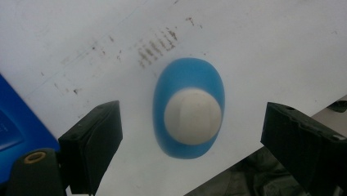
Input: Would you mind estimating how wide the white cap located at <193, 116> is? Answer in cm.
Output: Approximately 3.2 cm.
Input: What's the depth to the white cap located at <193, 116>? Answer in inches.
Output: Approximately 3.7 in.
